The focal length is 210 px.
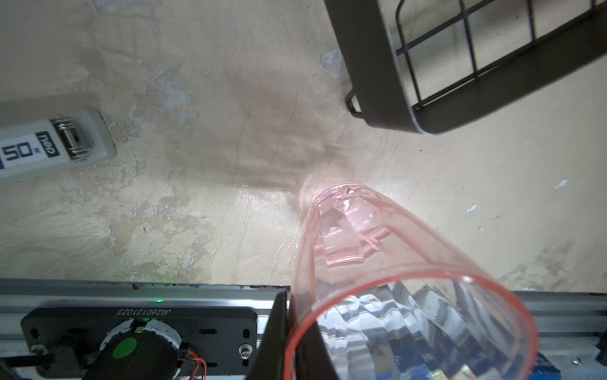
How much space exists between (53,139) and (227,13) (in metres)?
0.119

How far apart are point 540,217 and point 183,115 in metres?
0.311

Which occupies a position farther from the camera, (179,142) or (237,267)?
(237,267)

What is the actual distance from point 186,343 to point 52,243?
13.4cm

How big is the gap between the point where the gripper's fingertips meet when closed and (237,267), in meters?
0.104

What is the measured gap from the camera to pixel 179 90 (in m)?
0.142

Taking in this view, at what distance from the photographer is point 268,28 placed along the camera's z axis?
0.135 metres

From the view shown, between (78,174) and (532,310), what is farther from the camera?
(532,310)

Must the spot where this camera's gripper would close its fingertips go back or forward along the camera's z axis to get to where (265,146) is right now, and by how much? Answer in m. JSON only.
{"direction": "forward", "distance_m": 0.061}

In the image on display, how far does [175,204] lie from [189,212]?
0.012 m

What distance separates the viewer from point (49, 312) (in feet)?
0.587

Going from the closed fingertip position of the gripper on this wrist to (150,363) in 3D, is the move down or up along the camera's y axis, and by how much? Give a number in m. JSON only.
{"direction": "down", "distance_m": 0.092}

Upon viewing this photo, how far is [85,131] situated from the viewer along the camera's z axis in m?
0.133

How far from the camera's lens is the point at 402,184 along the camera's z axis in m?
0.173

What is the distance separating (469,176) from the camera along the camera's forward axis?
0.175 metres

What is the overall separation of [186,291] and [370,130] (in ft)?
0.655

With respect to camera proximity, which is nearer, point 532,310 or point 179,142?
point 179,142

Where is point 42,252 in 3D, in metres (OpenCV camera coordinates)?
(-0.200, 0.051, 0.168)

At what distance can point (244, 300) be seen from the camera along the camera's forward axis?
19.4 cm

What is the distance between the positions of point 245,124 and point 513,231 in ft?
0.833

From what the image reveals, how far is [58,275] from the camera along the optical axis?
0.175 meters

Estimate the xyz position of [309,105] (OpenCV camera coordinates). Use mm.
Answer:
(11, -52, 150)

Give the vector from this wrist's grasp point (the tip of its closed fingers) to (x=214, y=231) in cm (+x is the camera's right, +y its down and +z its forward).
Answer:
(-6.5, -1.5, 7.9)

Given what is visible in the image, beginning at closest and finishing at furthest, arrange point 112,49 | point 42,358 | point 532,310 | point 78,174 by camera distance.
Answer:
point 112,49
point 78,174
point 42,358
point 532,310

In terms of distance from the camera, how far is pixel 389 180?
17.1cm

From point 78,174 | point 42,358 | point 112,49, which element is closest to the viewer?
point 112,49

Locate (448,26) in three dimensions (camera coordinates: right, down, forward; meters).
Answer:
(0.102, -0.096, 0.138)
